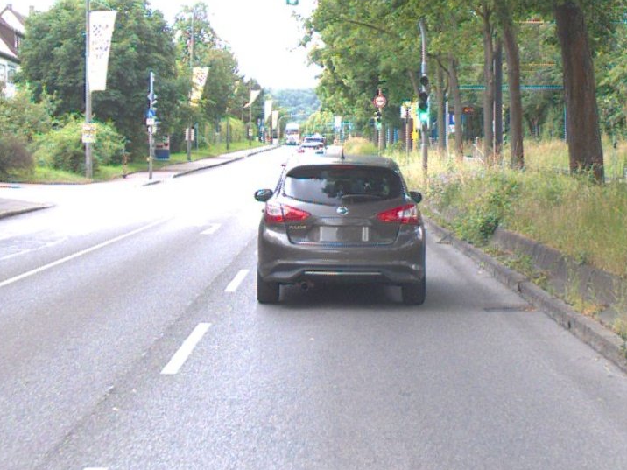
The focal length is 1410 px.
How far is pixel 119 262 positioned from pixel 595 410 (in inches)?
491

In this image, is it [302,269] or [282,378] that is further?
[302,269]

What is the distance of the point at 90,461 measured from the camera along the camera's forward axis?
7.19 meters

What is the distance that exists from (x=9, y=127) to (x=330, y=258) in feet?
196

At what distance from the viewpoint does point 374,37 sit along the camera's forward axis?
57031mm

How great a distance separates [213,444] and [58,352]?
3.61m

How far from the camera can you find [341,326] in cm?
1281

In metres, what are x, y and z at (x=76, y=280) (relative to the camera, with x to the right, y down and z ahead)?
(-2.88, 0.52, 17.39)

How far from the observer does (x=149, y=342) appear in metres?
11.6

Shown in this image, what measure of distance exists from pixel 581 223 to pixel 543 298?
0.88m

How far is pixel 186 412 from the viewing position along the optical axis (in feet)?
27.9

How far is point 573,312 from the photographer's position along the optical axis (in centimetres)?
1292

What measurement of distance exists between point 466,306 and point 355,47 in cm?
4346

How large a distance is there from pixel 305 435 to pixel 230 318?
5.62 m

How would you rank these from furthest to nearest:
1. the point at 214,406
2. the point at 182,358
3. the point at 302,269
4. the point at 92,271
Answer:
the point at 92,271 → the point at 302,269 → the point at 182,358 → the point at 214,406

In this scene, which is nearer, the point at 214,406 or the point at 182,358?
the point at 214,406

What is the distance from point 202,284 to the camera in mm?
16795

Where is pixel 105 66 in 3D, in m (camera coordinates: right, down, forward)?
(-9.65, -7.49, 65.73)

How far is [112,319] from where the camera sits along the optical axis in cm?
1315

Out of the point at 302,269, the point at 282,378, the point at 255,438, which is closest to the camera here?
the point at 255,438

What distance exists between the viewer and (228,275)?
18.1 metres

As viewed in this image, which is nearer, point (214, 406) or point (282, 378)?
point (214, 406)

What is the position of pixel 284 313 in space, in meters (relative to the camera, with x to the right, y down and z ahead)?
(-0.29, 0.74, 14.05)
